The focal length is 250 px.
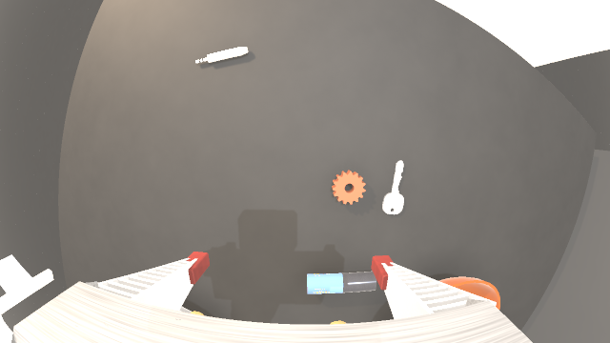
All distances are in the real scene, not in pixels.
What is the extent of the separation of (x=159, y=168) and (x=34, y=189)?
2.028 metres

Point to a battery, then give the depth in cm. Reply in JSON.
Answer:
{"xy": [341, 282], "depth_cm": 22.9}

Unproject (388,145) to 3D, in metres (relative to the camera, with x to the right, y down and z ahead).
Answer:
(0.079, -0.025, 0.229)

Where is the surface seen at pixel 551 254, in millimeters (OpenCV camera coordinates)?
(396, 134, 247)

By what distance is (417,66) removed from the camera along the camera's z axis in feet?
0.714

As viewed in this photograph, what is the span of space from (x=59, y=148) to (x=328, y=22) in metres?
1.758

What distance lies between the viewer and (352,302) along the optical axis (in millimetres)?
253

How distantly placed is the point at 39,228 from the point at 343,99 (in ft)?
7.611

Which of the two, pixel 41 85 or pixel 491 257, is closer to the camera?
pixel 491 257

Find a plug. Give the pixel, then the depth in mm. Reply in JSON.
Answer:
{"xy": [224, 54], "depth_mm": 211}

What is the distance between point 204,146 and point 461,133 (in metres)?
0.263

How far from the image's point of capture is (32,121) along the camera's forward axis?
1.004 m

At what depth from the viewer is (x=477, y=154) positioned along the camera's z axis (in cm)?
22.9

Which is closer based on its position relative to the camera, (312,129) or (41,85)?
(312,129)

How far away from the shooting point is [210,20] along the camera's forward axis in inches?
8.40

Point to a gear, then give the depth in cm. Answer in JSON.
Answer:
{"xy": [353, 191], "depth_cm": 22.5}

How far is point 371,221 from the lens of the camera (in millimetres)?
239

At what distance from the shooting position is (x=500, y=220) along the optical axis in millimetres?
239

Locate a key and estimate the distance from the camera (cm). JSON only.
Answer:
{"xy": [394, 196], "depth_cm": 23.3}

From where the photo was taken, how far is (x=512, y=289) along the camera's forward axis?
0.254 metres
